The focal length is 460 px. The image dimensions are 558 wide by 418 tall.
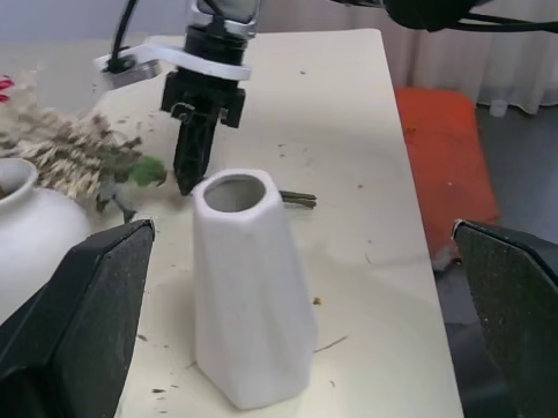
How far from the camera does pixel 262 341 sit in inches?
9.33

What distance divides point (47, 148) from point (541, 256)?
14.77 inches

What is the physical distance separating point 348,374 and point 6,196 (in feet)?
0.73

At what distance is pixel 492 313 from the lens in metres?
0.09

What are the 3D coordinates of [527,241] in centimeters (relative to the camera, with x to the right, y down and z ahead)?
(4.3, 0.6, 8.1)

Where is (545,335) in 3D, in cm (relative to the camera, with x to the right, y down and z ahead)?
(4.2, 2.0, 7.4)

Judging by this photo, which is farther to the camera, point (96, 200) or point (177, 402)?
point (96, 200)

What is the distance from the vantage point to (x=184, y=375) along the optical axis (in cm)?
29.0

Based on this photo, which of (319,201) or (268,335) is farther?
(319,201)

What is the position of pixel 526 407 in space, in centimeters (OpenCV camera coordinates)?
(4.3, 3.4, 8.0)

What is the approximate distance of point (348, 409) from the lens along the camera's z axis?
0.27 metres

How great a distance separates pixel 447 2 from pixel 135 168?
10.61 inches

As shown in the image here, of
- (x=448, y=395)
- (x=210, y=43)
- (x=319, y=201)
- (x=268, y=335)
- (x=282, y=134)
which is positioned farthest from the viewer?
(x=282, y=134)

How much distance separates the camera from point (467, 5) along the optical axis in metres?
0.31

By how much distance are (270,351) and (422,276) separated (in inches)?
6.00

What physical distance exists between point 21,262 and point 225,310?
11.6cm

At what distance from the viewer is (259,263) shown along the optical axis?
21.2 centimetres

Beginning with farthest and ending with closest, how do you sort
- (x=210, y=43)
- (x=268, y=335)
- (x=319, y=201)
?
(x=319, y=201), (x=210, y=43), (x=268, y=335)

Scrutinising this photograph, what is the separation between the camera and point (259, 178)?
219 mm

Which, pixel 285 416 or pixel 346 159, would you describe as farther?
pixel 346 159

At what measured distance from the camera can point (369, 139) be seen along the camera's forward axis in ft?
1.60

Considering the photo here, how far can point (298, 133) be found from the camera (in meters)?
0.50

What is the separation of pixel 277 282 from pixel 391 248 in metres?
0.17
